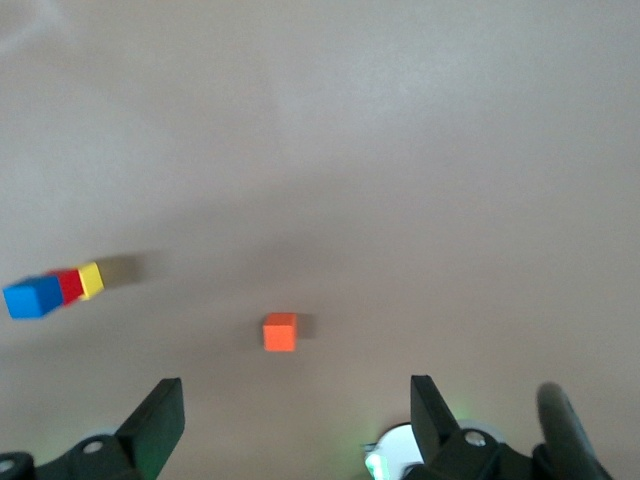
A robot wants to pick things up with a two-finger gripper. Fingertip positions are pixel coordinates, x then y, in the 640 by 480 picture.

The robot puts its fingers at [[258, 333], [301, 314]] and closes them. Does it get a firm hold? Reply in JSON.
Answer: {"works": true}

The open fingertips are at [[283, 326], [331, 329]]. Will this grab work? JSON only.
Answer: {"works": false, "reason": "finger_hits_object"}

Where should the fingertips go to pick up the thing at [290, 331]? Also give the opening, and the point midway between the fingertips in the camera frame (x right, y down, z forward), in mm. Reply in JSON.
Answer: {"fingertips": [[259, 325], [304, 335]], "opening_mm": 84, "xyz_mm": [-74, 160, 699]}

